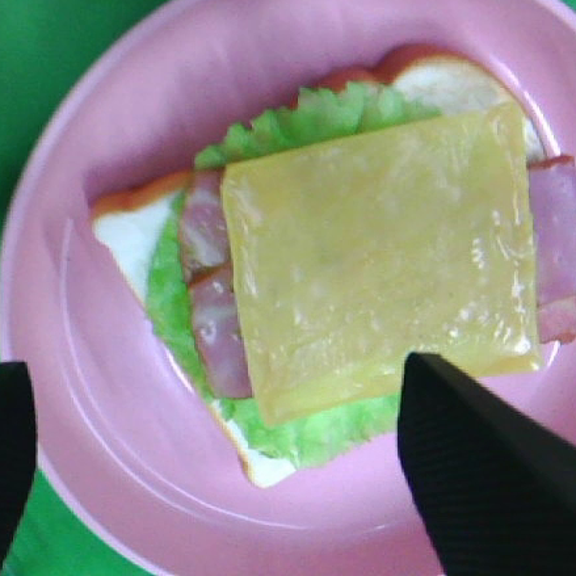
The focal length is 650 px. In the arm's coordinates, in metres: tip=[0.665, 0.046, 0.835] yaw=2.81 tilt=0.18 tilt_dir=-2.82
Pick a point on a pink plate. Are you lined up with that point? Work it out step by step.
Pink plate: at (135, 457)
Spot straight below the gripper: (175, 279)
Offset right in the image ≈ -0.011 m
Offset up in the image ≈ -0.069 m
Image right, in the arm's axes = (cos(yaw), sin(yaw)) = (cos(2.81), sin(2.81)) = (-0.946, 0.326)
Image up, in the arm's axes = (-sin(yaw), cos(yaw)) = (-0.326, -0.946)
Move = offset right · image right + offset up · image up = -0.011 · (-0.946, 0.326) + (-0.069) · (-0.326, -0.946) = (0.033, 0.062) m
New position = tip + move = (0.665, 0.046) + (0.033, 0.062) = (0.698, 0.108) m
Distance to move = √(0.033² + 0.062²) = 0.070 m
Lined up (within 0.02 m)? 0.070 ≥ 0.02, so no
